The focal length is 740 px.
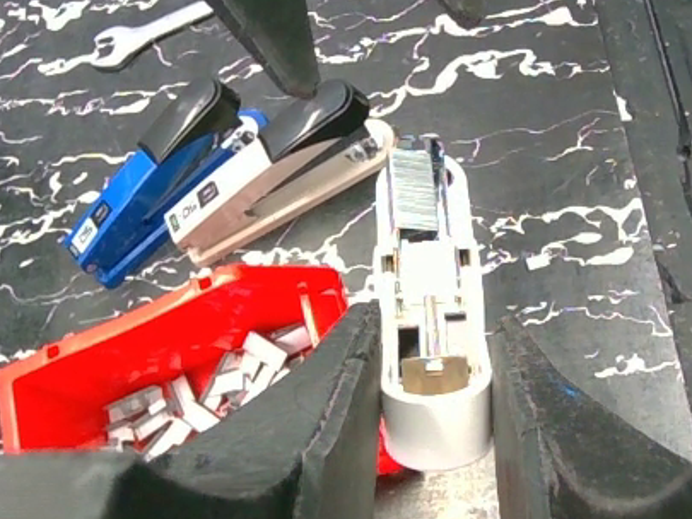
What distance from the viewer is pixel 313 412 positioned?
0.306ft

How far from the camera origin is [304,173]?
1.515 ft

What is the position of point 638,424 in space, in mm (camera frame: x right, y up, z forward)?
(153, -87, 372)

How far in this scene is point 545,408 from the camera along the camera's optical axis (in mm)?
91

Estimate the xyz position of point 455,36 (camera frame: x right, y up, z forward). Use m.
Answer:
(0.076, 0.154, 0.501)

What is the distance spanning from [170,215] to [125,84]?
0.160 meters

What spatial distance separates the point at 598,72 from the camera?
0.456 m

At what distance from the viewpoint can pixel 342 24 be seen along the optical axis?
0.537 meters

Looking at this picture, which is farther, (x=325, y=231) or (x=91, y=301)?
(x=91, y=301)

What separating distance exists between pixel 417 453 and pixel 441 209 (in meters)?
0.075

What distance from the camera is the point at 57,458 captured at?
0.037 m

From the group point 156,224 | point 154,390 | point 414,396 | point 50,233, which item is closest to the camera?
point 414,396

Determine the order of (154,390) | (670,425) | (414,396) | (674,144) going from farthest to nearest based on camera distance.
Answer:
(154,390) → (674,144) → (670,425) → (414,396)

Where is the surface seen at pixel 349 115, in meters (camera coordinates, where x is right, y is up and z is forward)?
(0.003, 0.085, 0.437)

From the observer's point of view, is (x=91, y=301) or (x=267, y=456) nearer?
(x=267, y=456)

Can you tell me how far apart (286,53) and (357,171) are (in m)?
0.248

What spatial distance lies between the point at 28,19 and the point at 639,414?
0.568m

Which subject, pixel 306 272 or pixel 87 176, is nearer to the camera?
pixel 306 272

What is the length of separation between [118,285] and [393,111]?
215 mm

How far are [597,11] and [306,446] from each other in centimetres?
47.0

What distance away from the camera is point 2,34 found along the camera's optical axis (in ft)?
2.114

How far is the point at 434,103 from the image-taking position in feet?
1.594

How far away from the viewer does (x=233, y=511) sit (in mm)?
47
